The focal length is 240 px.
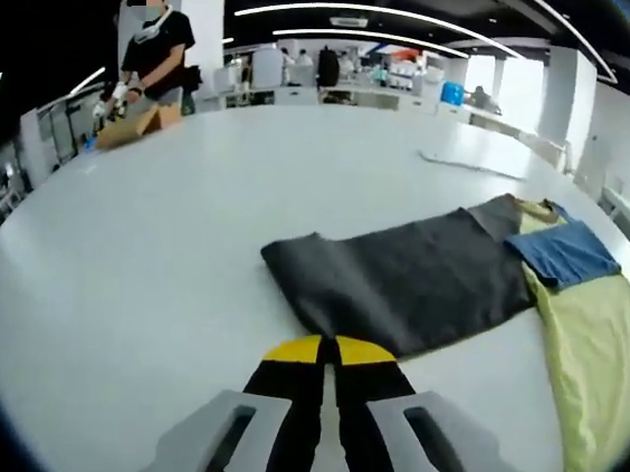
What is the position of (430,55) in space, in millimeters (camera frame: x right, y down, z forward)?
(3020, -4883, 4396)

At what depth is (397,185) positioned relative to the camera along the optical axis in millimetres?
292

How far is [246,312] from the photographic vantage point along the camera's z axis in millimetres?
150

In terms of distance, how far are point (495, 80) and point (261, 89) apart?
5.484 m

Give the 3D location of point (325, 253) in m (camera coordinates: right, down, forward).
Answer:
(0.008, 0.013, 0.174)

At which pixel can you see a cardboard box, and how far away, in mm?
[136,132], 586 mm

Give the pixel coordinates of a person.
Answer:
(154,53)

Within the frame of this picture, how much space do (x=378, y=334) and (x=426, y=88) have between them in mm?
2490

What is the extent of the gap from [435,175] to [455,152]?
0.632ft

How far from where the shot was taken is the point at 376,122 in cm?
61.2

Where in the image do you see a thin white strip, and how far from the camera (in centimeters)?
[473,163], 38.9 centimeters

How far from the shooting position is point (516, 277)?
0.513 ft

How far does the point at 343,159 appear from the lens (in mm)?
361

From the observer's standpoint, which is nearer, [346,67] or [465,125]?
[465,125]

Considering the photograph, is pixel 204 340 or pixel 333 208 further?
pixel 333 208

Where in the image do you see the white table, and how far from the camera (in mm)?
[159, 266], 181 mm

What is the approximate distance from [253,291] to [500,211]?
0.313m

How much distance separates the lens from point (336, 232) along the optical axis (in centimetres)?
21.5

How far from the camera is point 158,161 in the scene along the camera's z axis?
41.3 centimetres

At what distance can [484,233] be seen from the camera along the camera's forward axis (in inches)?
8.23

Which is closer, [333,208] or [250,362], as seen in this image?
[250,362]

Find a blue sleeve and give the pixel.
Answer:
[568,254]
